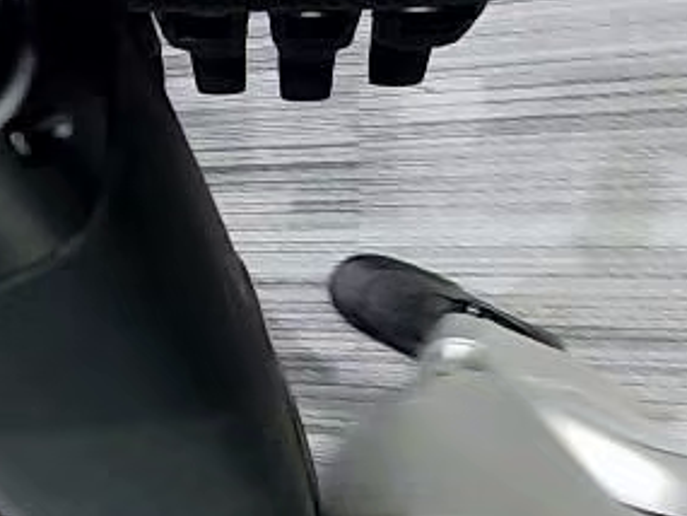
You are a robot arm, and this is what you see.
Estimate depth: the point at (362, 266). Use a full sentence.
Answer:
Along the camera's viewing axis, the point at (362, 266) is 0.637 m out.
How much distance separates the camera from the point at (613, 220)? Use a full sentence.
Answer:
From the lens, the point at (613, 220) is about 0.636 m away.
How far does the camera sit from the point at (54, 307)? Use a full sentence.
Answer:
The range from the camera to the point at (54, 307) is 0.059 m.
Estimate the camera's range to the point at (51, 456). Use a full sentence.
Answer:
The picture puts the point at (51, 456) at a depth of 0.073 m.
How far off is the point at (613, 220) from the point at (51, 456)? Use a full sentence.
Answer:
In the real scene, the point at (51, 456) and the point at (613, 220) are separated by 0.619 m, point to point.
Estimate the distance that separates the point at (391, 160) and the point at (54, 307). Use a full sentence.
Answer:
The actual distance between the point at (391, 160) and the point at (54, 307) is close to 0.622 m.
